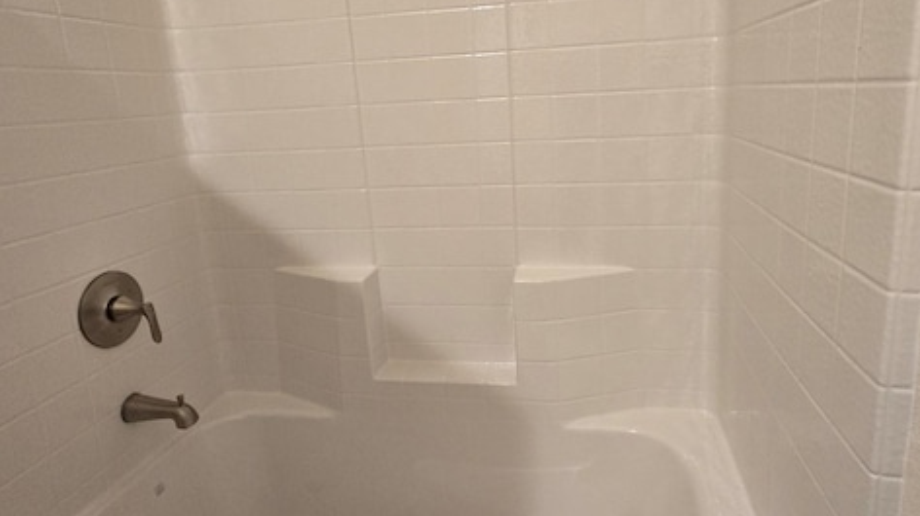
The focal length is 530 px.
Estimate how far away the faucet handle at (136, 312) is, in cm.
102.6
